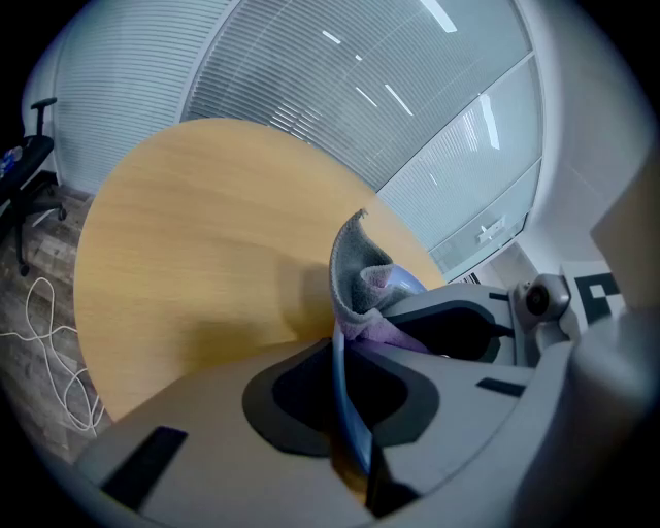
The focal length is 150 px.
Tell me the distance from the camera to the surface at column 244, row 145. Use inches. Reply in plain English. The depth is 9.1 inches.
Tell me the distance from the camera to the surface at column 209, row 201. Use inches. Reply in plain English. The depth is 4.9 inches.
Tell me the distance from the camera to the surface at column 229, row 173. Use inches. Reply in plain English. The depth is 6.5 inches.
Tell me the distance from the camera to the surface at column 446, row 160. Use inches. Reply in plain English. The depth is 28.7 inches.
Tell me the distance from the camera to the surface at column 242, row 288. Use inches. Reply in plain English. The depth is 4.2 inches.
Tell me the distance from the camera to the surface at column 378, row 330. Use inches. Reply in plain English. The depth is 3.6 inches.
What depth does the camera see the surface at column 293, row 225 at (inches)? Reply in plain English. Looks like 7.3 inches.
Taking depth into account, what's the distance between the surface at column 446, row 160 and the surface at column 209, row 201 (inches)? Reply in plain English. About 46.0 inches.
